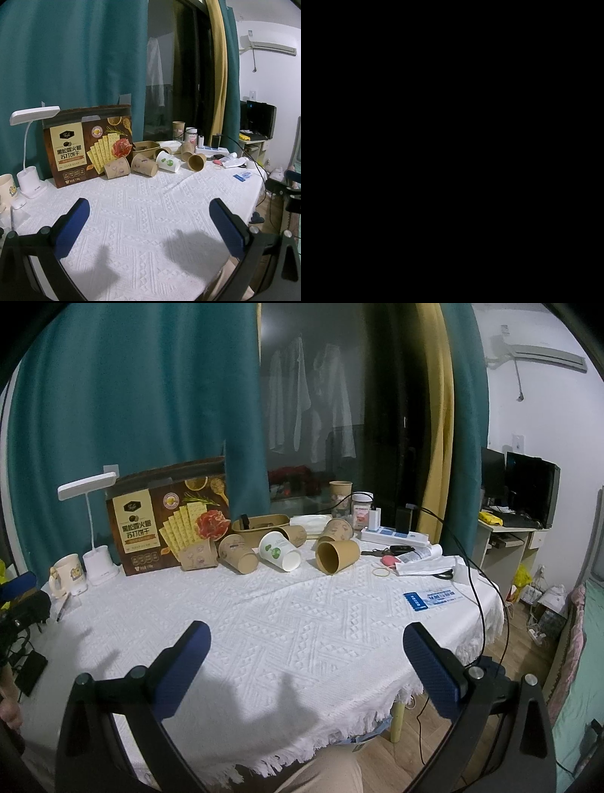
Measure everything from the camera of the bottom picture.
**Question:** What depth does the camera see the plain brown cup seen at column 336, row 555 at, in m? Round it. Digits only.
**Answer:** 0.50

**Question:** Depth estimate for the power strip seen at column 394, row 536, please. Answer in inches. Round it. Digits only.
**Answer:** 23

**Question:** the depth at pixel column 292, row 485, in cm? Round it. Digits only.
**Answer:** 113

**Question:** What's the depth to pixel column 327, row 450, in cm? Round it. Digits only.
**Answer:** 132

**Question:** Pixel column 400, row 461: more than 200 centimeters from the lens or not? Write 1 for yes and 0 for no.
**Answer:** 0

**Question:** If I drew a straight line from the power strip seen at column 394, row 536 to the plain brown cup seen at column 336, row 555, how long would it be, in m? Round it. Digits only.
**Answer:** 0.21

